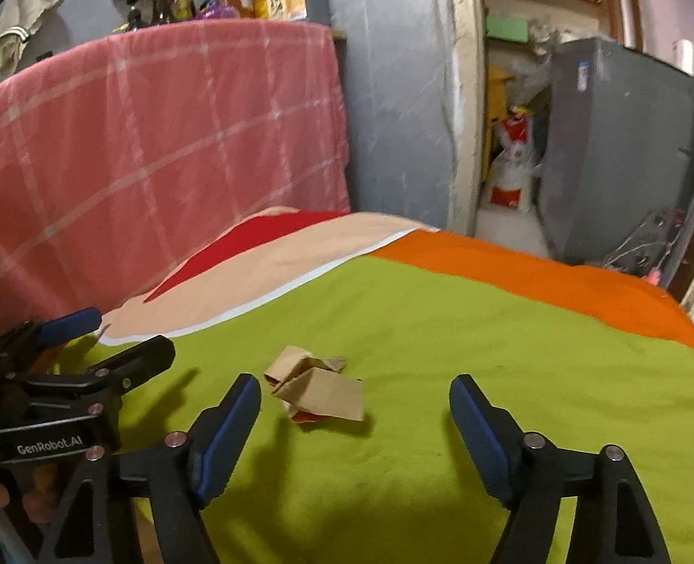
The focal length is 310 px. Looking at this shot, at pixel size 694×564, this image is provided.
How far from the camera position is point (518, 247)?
1085mm

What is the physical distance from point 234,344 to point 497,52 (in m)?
1.706

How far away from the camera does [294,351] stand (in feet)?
0.520

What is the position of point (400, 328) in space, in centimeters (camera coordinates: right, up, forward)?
(3.1, -2.7, 17.6)

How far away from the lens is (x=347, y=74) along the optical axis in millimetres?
507

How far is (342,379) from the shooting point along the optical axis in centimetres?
12.3

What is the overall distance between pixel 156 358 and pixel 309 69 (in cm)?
45.0

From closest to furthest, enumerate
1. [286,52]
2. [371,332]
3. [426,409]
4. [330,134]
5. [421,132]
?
[426,409]
[371,332]
[286,52]
[330,134]
[421,132]

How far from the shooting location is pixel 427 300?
0.620 ft

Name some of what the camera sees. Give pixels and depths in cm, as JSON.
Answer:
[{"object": "bright cloth", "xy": [454, 343], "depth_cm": 16.3}]

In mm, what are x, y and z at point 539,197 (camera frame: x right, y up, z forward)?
(902, 409, 1195)

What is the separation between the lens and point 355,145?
0.602 meters

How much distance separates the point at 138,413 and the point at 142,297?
0.395 ft

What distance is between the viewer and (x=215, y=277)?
22.5 centimetres

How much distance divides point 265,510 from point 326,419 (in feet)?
0.180

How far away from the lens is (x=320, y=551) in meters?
0.086

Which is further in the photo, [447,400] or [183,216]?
[183,216]

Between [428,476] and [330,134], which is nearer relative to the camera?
[428,476]
